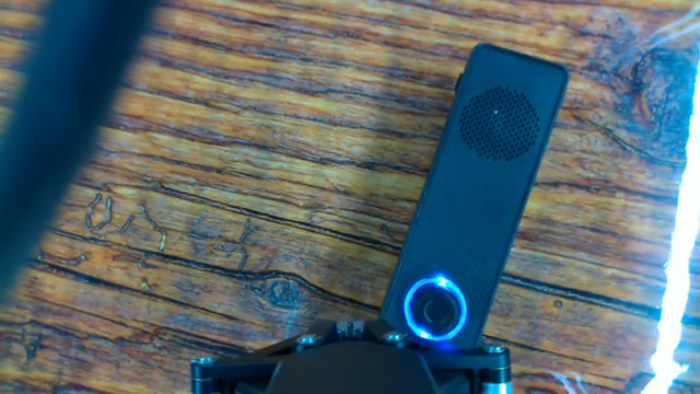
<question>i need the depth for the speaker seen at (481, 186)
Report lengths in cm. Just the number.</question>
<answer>29.0</answer>
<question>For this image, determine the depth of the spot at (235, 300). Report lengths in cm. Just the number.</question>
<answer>34.7</answer>
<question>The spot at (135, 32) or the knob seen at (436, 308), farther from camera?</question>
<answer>spot at (135, 32)</answer>
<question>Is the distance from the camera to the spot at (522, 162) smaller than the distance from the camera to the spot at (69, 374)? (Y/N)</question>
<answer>Y.</answer>
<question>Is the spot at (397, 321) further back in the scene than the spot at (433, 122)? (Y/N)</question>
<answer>N.</answer>
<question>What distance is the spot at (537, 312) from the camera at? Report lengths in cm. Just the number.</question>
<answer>34.7</answer>
